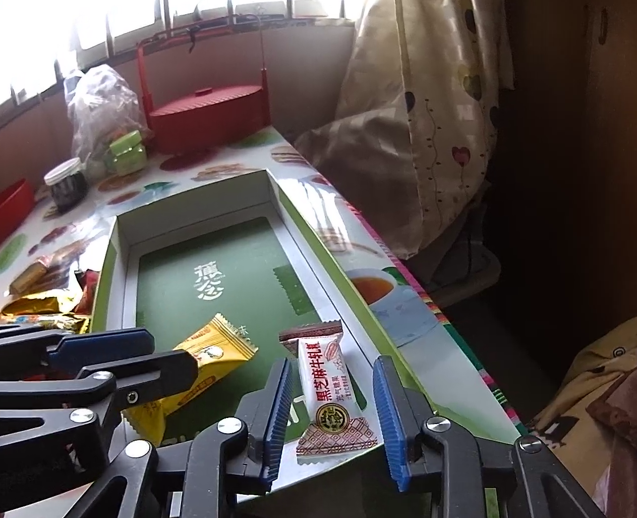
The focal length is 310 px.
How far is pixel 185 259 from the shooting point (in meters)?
0.234

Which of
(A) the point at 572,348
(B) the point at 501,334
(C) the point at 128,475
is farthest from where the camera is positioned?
(B) the point at 501,334

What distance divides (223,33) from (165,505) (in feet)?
2.502

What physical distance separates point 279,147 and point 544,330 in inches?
33.28

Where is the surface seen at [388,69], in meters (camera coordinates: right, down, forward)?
(0.157, -0.444, 0.614)

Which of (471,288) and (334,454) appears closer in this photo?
(334,454)

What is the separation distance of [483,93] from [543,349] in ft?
2.376

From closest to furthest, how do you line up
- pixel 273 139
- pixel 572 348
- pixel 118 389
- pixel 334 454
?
pixel 118 389 < pixel 334 454 < pixel 273 139 < pixel 572 348

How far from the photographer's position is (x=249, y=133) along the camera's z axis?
1.619ft

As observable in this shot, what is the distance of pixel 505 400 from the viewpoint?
0.433 ft

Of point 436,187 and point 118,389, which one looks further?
point 436,187

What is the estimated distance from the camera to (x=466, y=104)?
497 millimetres

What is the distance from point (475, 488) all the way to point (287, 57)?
2.568 ft

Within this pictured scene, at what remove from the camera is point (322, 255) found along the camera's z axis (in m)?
0.184

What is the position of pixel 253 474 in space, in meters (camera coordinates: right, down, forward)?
(-0.017, 0.053, 0.062)

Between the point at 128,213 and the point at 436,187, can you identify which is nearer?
the point at 128,213

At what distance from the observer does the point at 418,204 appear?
0.567 m

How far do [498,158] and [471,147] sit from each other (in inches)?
10.40

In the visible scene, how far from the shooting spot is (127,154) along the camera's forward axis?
0.386 meters

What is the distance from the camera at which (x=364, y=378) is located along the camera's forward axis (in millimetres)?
148

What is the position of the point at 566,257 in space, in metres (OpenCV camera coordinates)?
(0.628, -0.018, 0.607)

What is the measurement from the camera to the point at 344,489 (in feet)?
0.352

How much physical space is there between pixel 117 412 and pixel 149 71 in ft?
2.278
